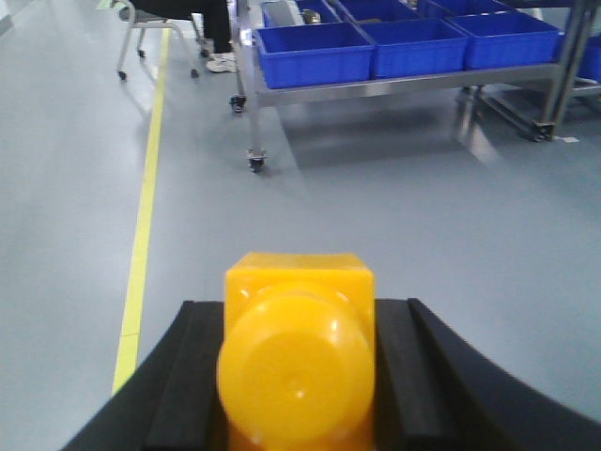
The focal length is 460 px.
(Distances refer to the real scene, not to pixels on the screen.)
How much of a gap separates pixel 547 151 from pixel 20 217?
7.840 ft

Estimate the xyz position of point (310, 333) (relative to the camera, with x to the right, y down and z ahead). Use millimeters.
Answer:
(2, 22, 84)

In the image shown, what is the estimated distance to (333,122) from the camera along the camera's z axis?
257.5 cm

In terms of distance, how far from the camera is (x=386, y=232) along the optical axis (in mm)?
1770

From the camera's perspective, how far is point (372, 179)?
2.081 meters

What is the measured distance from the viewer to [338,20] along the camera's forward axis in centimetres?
228.6

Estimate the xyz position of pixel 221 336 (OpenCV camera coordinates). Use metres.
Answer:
(-0.017, 0.028, 0.103)

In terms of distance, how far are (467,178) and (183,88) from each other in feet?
6.316

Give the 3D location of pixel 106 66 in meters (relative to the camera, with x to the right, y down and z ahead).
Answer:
(-1.430, -1.067, 3.467)

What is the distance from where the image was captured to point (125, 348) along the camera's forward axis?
136.9cm

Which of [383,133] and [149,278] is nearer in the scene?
[149,278]

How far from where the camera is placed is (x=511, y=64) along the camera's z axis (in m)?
2.106

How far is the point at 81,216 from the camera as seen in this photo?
1.912 metres

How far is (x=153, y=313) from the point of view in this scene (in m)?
1.473

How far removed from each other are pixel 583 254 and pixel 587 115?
1.279m

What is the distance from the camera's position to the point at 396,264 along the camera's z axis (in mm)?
1625

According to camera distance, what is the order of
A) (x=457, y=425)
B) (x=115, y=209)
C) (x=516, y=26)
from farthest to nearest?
(x=516, y=26) → (x=115, y=209) → (x=457, y=425)

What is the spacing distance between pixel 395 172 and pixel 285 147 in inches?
22.75

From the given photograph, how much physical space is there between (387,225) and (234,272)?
1.738 meters

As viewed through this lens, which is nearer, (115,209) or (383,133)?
(115,209)

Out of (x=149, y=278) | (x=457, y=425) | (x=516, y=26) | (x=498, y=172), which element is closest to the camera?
(x=457, y=425)

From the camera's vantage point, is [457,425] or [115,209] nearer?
[457,425]

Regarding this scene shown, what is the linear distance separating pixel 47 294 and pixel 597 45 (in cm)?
272.2
